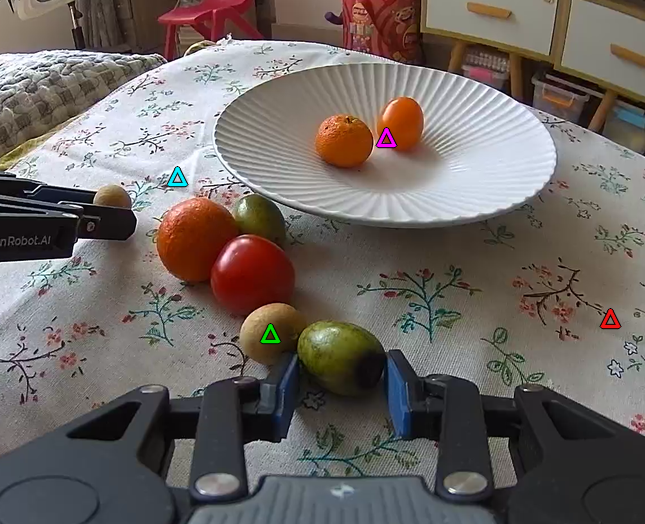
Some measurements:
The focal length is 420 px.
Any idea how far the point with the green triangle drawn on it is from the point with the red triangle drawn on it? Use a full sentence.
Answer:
In the real scene, the point with the green triangle drawn on it and the point with the red triangle drawn on it are separated by 6.7 inches, point to point.
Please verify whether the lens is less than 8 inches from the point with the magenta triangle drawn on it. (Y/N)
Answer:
N
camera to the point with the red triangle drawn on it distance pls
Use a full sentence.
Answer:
From the lens, the point with the red triangle drawn on it is about 7.1 inches away.
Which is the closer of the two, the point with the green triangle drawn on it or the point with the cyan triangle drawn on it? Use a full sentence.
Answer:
In the comparison between the point with the green triangle drawn on it and the point with the cyan triangle drawn on it, the closer to the camera is the point with the green triangle drawn on it.
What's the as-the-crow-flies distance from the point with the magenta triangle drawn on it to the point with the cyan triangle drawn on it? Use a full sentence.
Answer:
Measured point to point, the point with the magenta triangle drawn on it and the point with the cyan triangle drawn on it are 5.8 inches apart.
